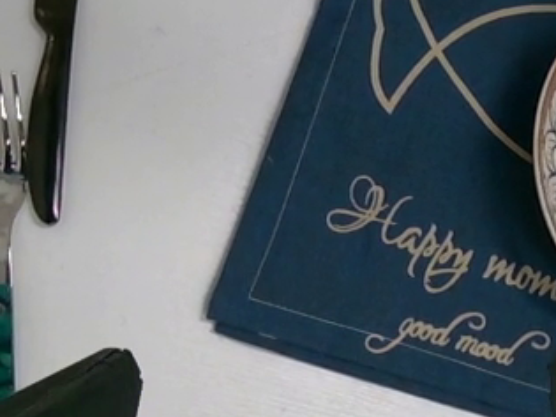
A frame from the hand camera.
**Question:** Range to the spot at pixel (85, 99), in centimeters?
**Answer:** 37.1 centimeters

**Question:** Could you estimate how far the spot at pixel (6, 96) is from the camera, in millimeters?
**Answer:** 363 millimeters

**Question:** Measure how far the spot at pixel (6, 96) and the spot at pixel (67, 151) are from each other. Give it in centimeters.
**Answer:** 3.8 centimeters

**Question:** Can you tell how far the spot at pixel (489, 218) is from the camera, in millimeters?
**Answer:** 401 millimeters

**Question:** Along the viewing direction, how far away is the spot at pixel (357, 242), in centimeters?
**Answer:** 38.3 centimeters

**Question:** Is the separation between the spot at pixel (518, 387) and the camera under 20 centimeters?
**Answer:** No

